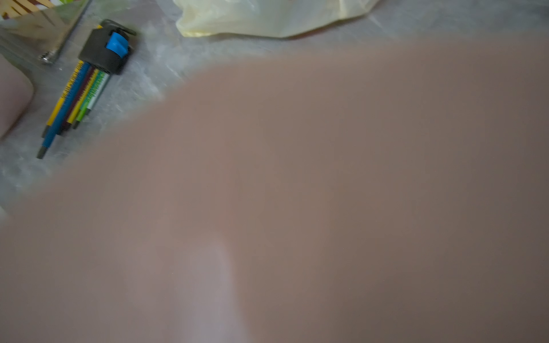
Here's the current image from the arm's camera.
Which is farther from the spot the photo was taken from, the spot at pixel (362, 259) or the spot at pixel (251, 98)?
spot at pixel (251, 98)
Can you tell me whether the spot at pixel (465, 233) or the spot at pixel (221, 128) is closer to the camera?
spot at pixel (465, 233)
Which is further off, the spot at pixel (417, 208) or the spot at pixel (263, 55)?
spot at pixel (263, 55)
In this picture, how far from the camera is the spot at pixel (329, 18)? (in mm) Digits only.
160
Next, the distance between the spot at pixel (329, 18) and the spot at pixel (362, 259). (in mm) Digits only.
176
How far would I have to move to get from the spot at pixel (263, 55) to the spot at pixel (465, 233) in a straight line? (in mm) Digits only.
209
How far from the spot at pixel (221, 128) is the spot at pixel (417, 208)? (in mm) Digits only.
164
